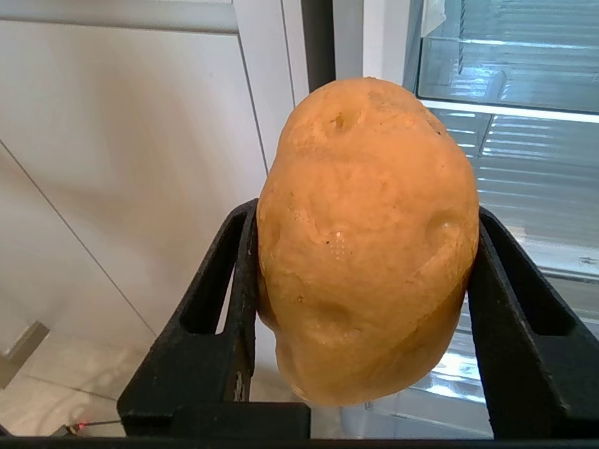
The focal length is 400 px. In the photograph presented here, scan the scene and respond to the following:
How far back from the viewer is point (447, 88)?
39.4cm

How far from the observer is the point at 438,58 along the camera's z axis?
1.235 feet

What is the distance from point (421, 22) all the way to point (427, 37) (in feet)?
0.050

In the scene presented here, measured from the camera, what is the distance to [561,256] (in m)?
0.494

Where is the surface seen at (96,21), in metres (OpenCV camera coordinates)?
(-0.226, -0.226, 0.460)

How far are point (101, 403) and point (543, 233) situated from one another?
1368 mm

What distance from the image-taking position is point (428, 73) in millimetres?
390

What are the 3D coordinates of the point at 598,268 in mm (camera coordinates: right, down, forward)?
(379, 56, 486)

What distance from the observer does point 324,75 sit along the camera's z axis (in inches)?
17.03

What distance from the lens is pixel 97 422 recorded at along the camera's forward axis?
128.9 centimetres

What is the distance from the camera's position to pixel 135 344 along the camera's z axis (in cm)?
131.5

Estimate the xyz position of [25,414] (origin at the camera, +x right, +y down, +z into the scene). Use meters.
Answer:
(-0.888, 0.618, 1.357)

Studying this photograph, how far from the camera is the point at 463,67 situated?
37.6 cm

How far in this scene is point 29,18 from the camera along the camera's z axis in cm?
48.3
